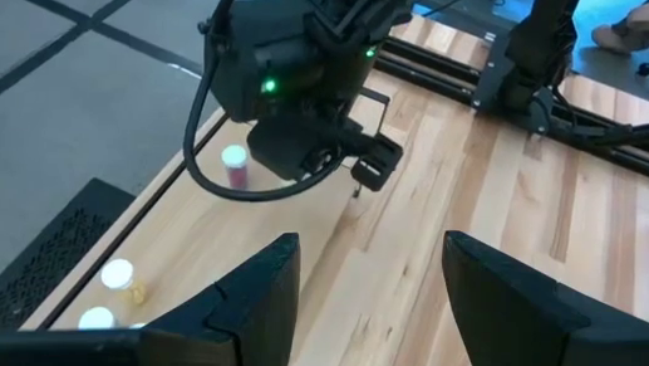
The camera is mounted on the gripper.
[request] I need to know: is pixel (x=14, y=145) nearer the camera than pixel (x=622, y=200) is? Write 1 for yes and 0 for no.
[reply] 0
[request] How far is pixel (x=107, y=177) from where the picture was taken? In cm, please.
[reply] 145.1 cm
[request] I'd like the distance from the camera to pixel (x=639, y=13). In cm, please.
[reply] 187.6 cm
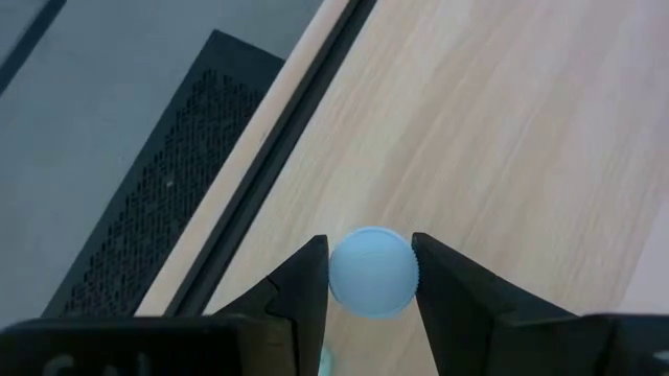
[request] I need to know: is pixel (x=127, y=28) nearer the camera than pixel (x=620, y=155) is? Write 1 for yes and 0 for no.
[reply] 0
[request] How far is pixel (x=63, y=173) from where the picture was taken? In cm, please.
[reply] 114.4 cm
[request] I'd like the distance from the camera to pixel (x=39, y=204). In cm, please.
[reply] 113.4 cm
